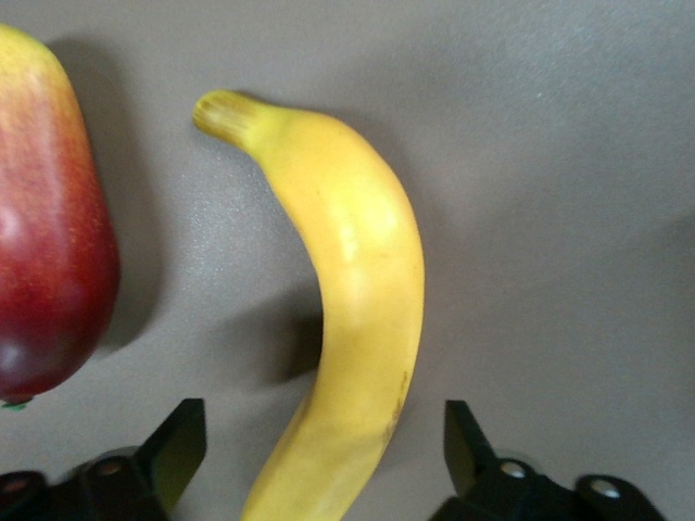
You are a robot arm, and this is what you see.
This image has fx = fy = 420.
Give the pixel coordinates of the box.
not in view
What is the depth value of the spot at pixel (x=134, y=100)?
roughly 15.7 centimeters
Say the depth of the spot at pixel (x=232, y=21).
roughly 15.1 centimeters
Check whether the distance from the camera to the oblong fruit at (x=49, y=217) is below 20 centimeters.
yes
